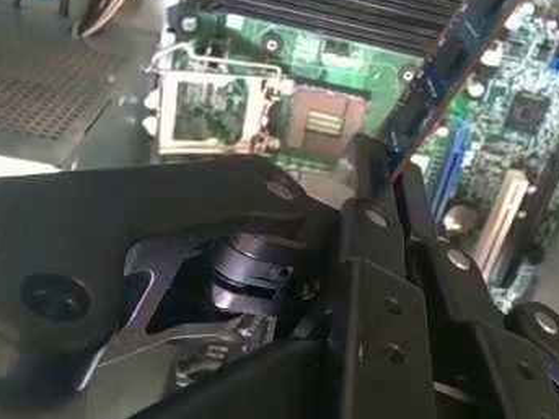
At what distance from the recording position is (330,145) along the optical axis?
0.369 meters

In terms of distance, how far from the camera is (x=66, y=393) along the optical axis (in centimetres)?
7.2

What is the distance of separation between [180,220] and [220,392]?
3.2 centimetres

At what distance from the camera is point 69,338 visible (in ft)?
0.227

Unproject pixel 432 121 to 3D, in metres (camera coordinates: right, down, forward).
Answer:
(0.035, -0.020, 0.146)

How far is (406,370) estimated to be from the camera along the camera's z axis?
0.261 ft

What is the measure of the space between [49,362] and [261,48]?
29.1 cm

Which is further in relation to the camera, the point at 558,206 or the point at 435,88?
the point at 558,206

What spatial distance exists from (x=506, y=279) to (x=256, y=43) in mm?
219

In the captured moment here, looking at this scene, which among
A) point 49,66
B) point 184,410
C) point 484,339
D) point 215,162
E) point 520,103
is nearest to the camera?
point 184,410

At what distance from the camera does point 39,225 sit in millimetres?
81

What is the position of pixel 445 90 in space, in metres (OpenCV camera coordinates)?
(0.038, -0.028, 0.145)

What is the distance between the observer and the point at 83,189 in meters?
0.091

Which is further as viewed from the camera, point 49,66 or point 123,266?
point 49,66

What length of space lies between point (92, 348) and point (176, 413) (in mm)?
11

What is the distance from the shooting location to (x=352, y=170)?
14.3 centimetres

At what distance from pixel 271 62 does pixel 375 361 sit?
28.4 cm

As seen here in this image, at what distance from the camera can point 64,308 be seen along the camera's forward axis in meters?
0.074

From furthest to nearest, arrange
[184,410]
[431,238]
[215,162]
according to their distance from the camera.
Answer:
[431,238], [215,162], [184,410]

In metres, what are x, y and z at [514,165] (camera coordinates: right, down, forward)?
(0.139, -0.026, 0.367)

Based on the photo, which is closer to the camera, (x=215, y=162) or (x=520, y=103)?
(x=215, y=162)

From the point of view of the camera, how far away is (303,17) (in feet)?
1.072
